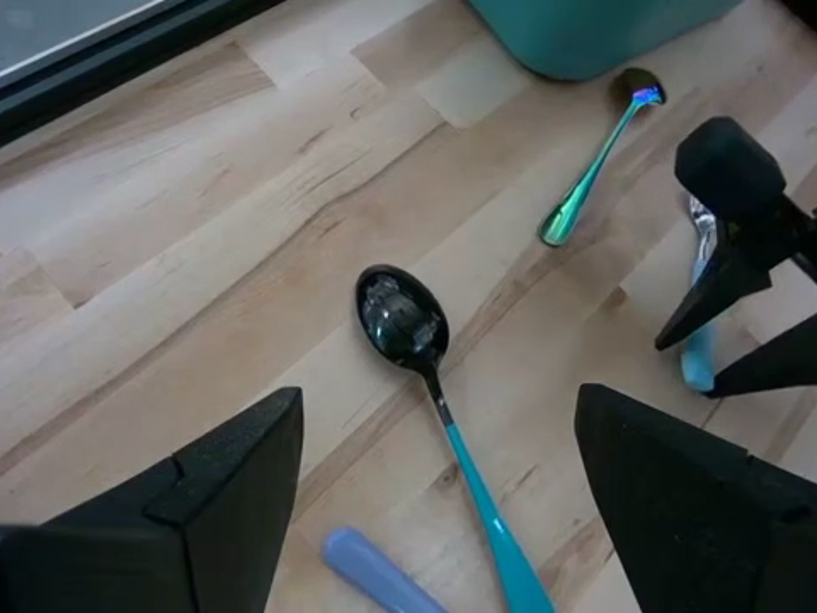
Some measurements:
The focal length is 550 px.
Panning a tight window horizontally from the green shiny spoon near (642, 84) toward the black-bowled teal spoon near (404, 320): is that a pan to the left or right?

left

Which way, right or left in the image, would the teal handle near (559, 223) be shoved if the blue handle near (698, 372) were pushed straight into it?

left

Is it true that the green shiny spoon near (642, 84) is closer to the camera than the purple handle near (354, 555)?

no

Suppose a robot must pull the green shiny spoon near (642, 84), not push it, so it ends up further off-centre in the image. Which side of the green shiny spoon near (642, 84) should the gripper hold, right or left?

right

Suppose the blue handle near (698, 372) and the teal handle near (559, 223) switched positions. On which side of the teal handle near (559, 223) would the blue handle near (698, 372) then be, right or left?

left

